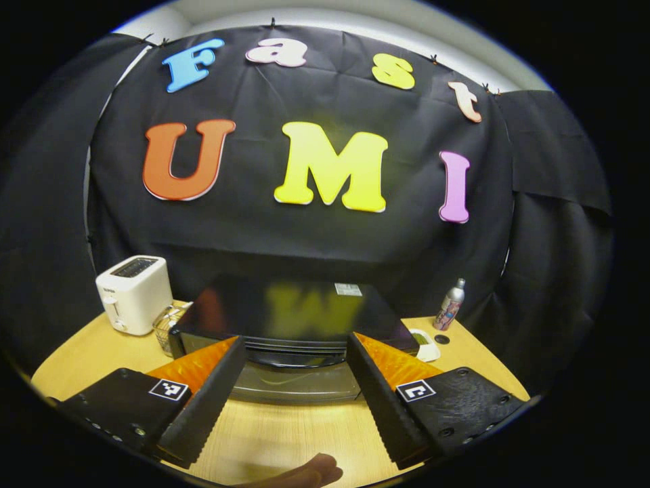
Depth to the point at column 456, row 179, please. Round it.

26 inches

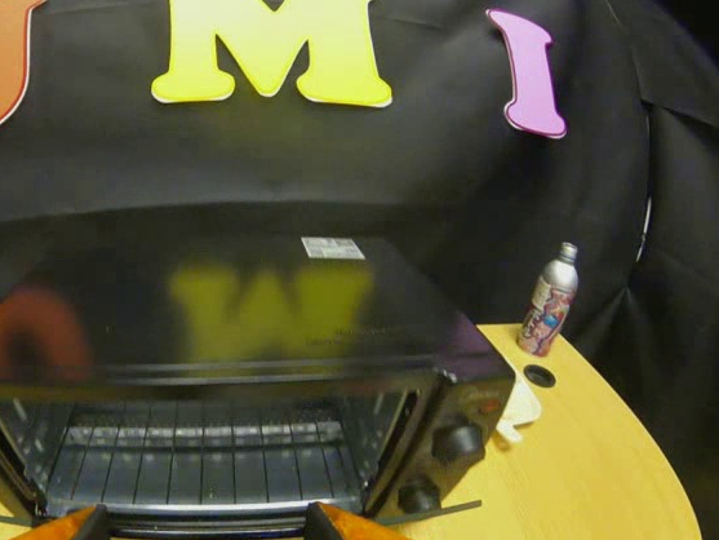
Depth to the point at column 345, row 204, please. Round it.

23 inches

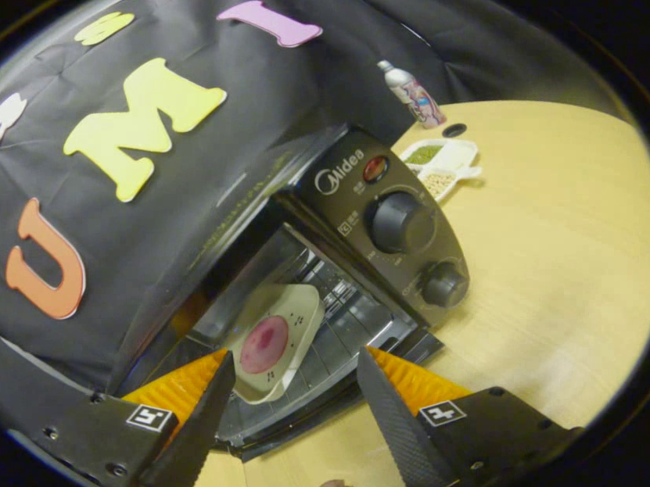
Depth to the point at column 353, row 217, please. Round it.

5 inches

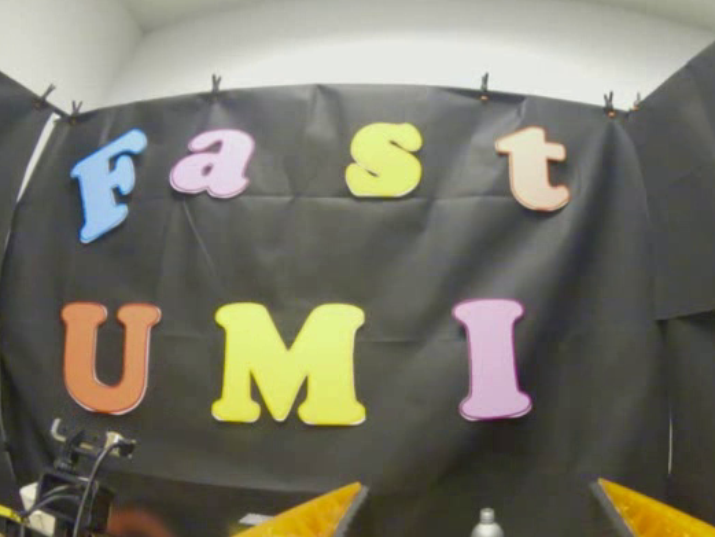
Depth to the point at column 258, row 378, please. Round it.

37 inches

